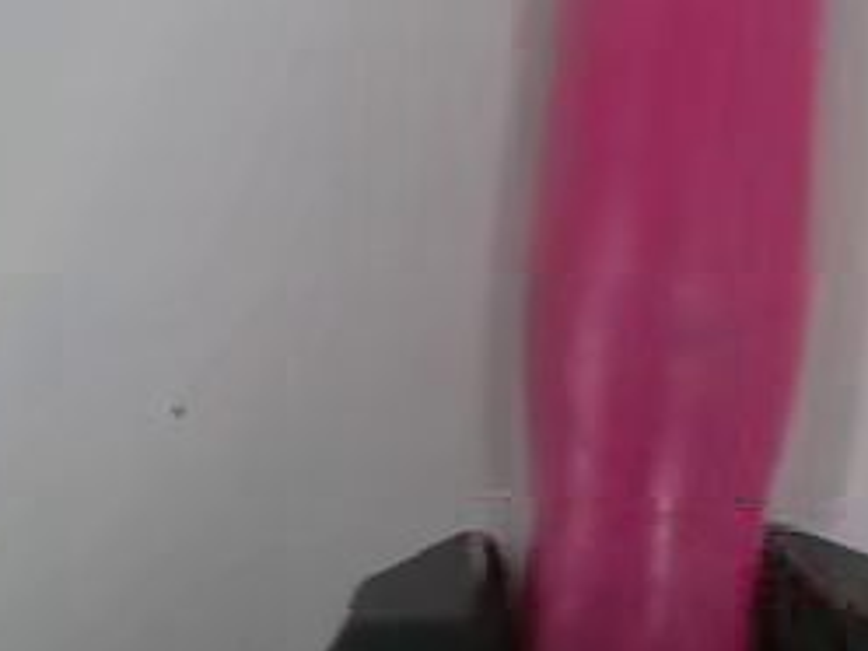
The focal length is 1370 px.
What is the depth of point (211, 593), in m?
0.101
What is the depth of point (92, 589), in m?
0.102
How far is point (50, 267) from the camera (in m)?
0.110
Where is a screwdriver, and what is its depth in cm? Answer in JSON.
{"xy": [684, 127], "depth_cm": 9.7}
